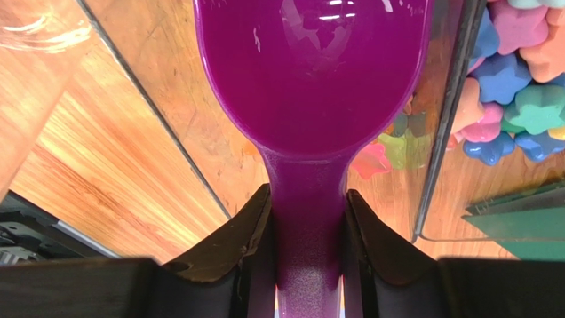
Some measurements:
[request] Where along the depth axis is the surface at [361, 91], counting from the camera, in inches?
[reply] 3.6
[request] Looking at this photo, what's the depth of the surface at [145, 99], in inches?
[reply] 7.7
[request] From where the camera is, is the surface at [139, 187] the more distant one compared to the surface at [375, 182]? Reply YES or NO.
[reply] YES
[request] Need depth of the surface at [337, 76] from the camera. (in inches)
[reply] 3.6
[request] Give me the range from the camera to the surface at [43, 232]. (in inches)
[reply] 13.9
